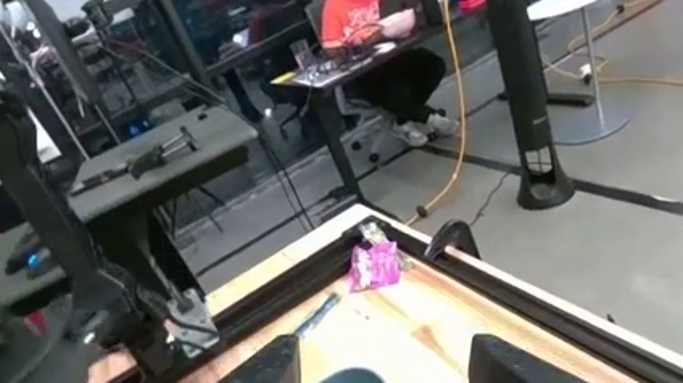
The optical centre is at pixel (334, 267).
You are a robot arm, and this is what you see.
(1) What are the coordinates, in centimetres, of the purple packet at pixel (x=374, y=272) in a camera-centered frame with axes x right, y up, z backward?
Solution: (4.3, -1.0, -73.0)
